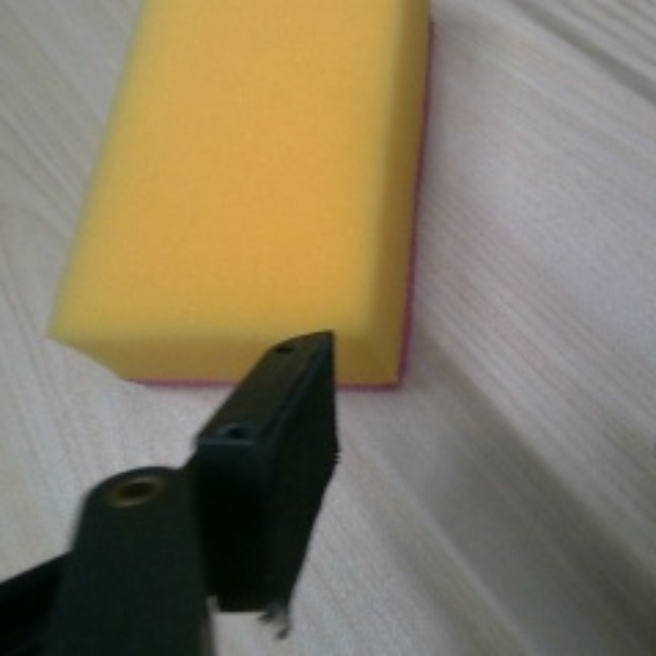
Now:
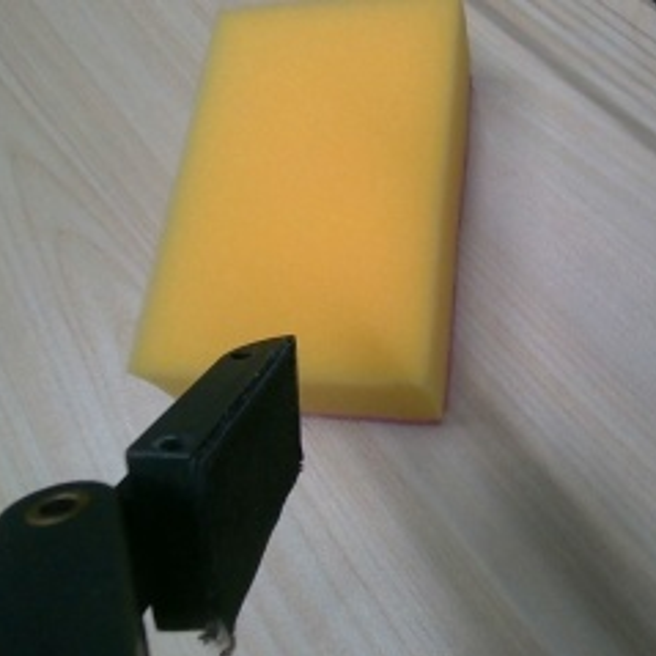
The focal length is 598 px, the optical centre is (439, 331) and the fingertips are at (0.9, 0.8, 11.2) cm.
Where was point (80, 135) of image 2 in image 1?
[27, 106]
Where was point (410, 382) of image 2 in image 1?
[361, 347]
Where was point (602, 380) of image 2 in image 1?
[577, 335]
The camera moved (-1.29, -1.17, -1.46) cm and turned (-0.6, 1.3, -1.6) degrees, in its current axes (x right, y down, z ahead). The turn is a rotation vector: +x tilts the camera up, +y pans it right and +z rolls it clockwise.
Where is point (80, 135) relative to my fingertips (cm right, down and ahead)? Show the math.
Same point in image 1: (27, 106)
Lens distortion: small
Corrected for the turn = (27, 106) rotated by (0.6, -1.3, 1.6) degrees = (12, 83)
Shift in x = 12 - 80 = -68 px
Pixels from centre = 12 - 439 = -427 px
Depth = (focal length * move right - pixels from centre * move ahead) / shift = (598 * (-1.29) - (-427) * (-1.46)) / (-68) = (-771.42 - 623.42) / (-68) = -1394.84 / (-68) = 20.5 cm
Right of the camera: about -12.5 cm
Down from the camera: about -6.7 cm
From the fingertips = (right, down, depth) - fingertips = (-12.5, -6.7, 20.5) - (0.9, 0.8, 11.2) = (-13.4, -7.5, 9.3) cm
Between the fingers? no
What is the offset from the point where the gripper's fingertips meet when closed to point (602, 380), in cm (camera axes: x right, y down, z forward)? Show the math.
Same point in image 1: (577, 335)
Lens distortion: small
Corrected for the turn = (577, 335) rotated by (0.6, -1.3, 1.6) degrees = (563, 332)
Shift in y = 332 - 380 = -48 px
Pixels from centre = 332 - 331 = 1 px
Depth = (focal length * move down - pixels from centre * move ahead) / shift = (598 * (-1.17) - 1 * (-1.46)) / (-48) = (-699.66 - (-1.46)) / (-48) = -698.2 / (-48) = 14.5 cm
Right of the camera = (x - centre x) * depth / focal length = (602 - 439) * 14.5 / 598 = 4.0 cm
Down from the camera = (y - centre y) * depth / focal length = (380 - 331) * 14.5 / 598 = 1.2 cm
From the fingertips = (right, down, depth) - fingertips = (4.0, 1.2, 14.5) - (0.9, 0.8, 11.2) = (3.1, 0.4, 3.3) cm
Between the fingers? no
